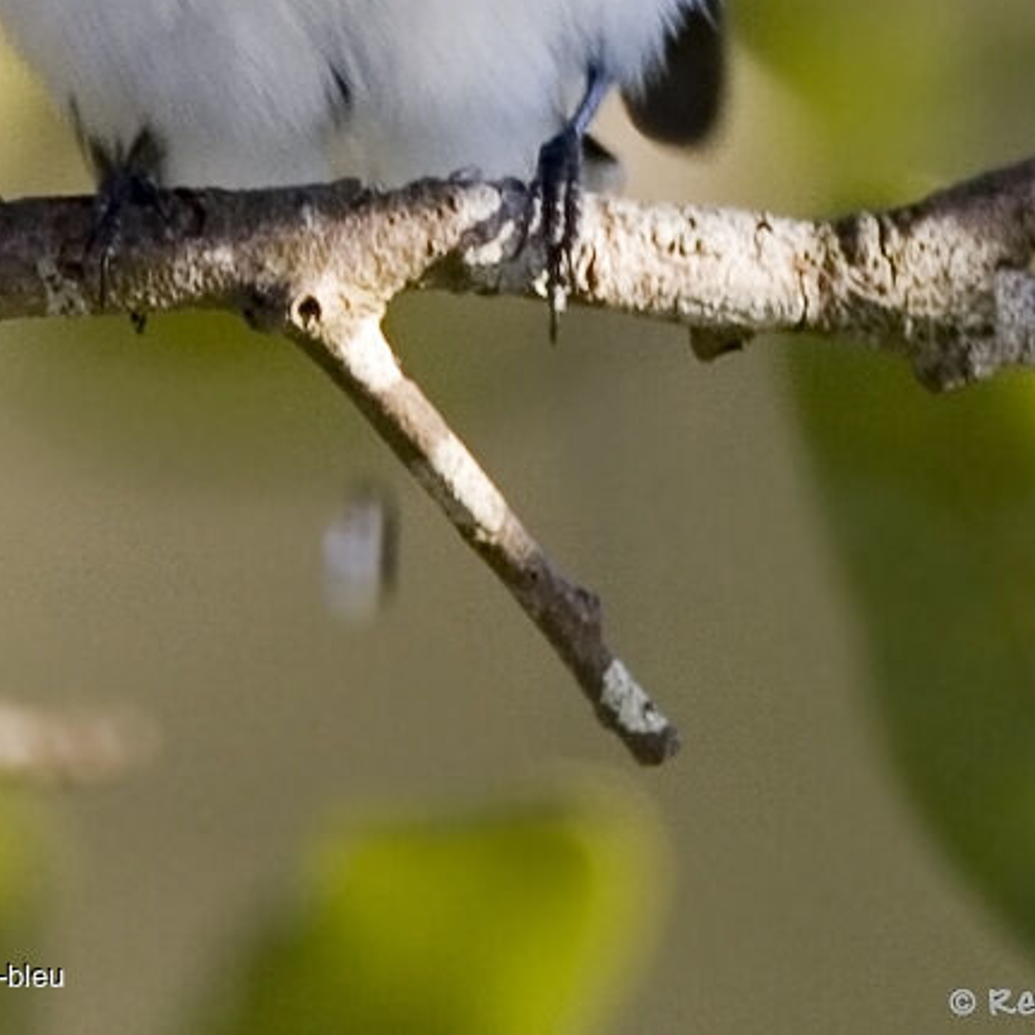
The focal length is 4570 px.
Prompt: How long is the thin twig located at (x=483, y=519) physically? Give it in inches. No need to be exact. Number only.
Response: 1

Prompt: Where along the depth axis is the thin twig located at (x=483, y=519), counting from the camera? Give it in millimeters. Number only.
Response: 231

